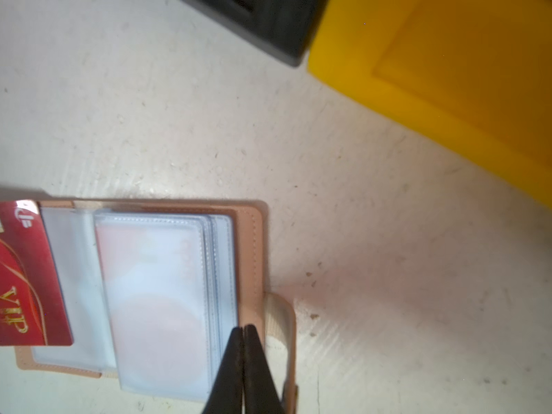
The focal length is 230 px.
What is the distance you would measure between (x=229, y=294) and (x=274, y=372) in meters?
0.05

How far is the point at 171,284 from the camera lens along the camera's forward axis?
4.07 inches

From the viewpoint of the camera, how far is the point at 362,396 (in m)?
0.12

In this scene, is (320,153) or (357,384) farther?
(357,384)

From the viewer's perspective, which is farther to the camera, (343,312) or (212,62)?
(343,312)

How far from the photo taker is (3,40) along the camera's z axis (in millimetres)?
93

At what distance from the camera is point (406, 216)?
0.10m

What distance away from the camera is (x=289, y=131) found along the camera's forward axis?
9.5 cm

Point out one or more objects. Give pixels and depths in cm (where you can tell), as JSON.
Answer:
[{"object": "pale card", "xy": [159, 304], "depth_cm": 10.6}, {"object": "card holder", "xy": [250, 251], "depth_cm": 10.5}, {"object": "clear sleeve", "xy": [76, 268]}]

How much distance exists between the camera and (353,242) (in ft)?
0.34

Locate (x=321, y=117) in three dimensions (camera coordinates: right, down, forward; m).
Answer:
(0.017, -0.033, 0.093)

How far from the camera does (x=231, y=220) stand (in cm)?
10.1

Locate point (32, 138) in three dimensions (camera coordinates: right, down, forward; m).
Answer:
(-0.125, -0.033, 0.103)

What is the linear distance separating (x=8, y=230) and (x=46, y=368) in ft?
0.31

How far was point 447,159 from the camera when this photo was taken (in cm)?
9.5

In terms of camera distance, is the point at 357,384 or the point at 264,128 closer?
the point at 264,128

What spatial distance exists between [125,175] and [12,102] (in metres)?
0.07
